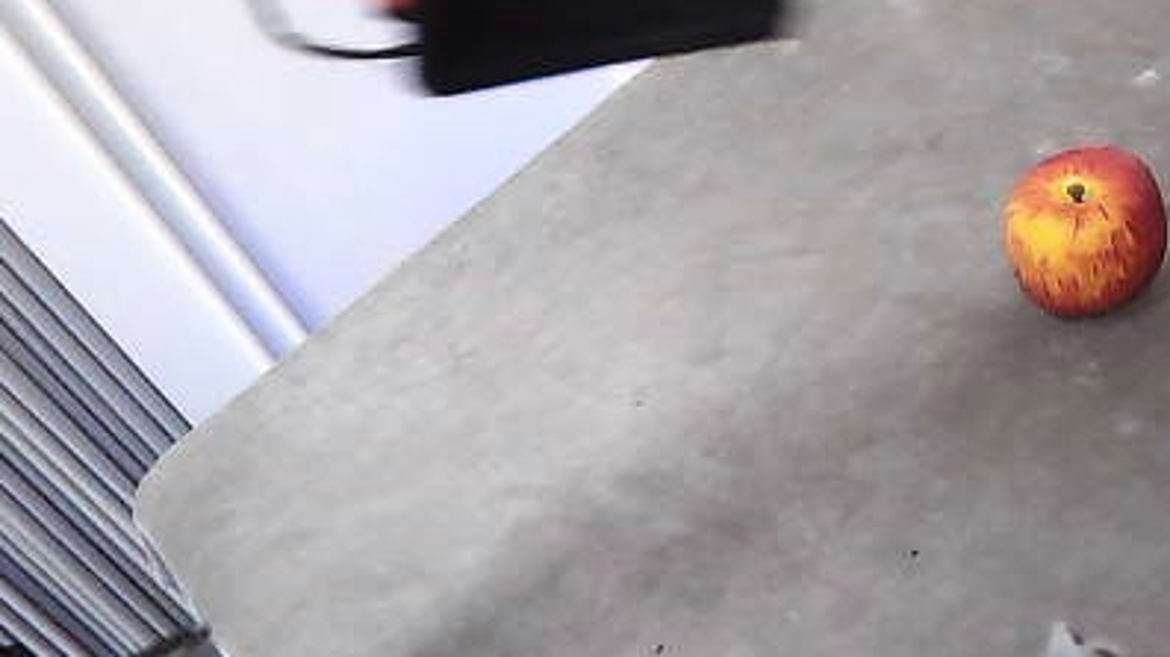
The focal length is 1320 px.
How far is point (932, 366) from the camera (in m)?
0.642
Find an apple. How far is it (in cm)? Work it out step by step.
Pixel: (1086, 219)
Opposite edges: (1075, 151), (1096, 312)
Size in pixels = √((1096 - 1075)² + (312 - 151)²) = 162 px
True size ≈ 7.3 cm
Distance = focal length × true size / size in pixels = 1320 × 7.3 / 162 = 59.5 cm
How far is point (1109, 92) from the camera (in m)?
0.734
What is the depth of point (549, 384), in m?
0.782
